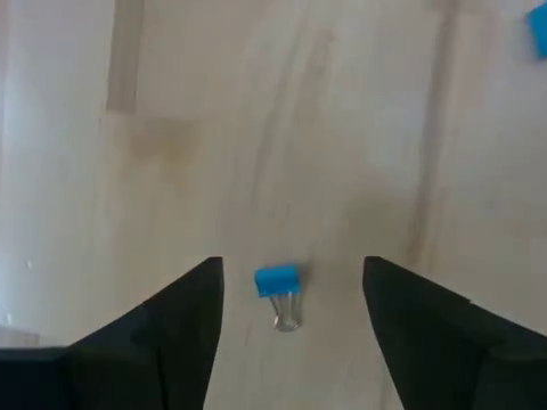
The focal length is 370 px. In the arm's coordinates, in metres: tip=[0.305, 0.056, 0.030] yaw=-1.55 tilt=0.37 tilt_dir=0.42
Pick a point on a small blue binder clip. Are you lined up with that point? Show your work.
Small blue binder clip: pixel (279, 281)
Where the gripper would land: (299, 260)
Error right in the image ~ -0.006 m
Error up in the image ~ -0.008 m
Image right, in the arm's axes = (cos(yaw), sin(yaw)) = (cos(-1.55), sin(-1.55)) = (0.021, -1.000)
Image up, in the arm's axes = (-sin(yaw), cos(yaw)) = (1.000, 0.021)
Move = error right * image right + error up * image up = -0.006 * (0.021, -1.000) + (-0.008) * (1.000, 0.021) = (-0.008, 0.006) m
Target = tip + move = (0.305, 0.056) + (-0.008, 0.006) = (0.297, 0.062) m
Length of the move = sqrt((-0.008)**2 + 0.006**2) = 0.010 m
Lined up (within 0.02 m)? 0.010 < 0.02, so yes
